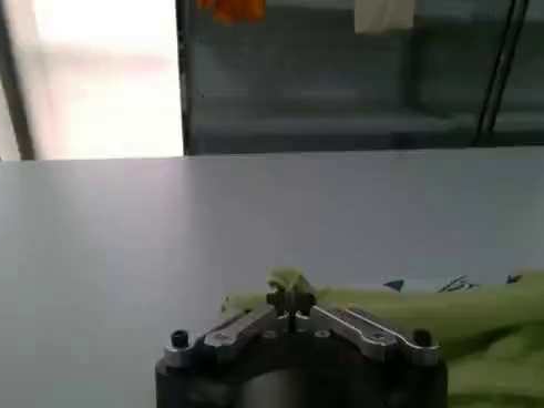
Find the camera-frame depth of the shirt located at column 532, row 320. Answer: approx. 23.9 cm
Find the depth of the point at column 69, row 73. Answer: approx. 150.7 cm
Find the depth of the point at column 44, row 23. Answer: approx. 142.6 cm
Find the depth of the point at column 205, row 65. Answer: approx. 138.2 cm
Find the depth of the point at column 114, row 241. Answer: approx. 34.5 cm
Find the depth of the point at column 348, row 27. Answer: approx. 143.4 cm
